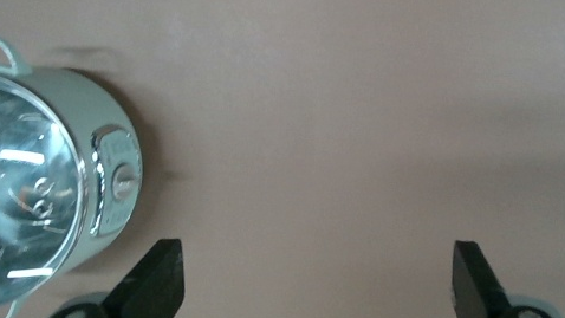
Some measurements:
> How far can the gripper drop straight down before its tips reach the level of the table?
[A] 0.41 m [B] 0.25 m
A
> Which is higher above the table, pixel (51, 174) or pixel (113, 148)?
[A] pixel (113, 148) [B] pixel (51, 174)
A
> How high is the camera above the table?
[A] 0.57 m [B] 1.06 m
A
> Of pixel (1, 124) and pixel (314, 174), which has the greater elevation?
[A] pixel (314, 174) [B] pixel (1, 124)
B
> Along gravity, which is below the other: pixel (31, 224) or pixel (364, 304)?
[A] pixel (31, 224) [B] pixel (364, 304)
B
